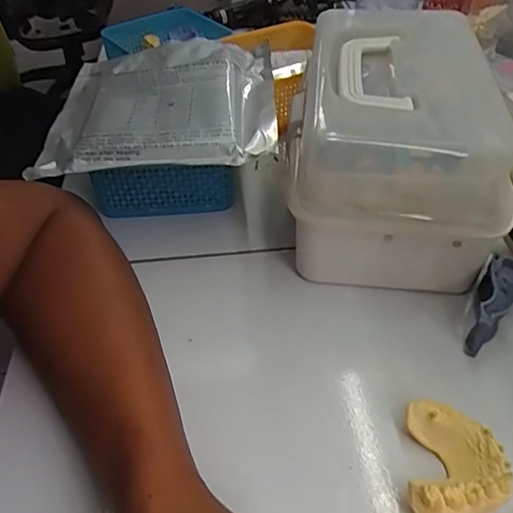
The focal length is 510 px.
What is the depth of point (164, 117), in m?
0.444
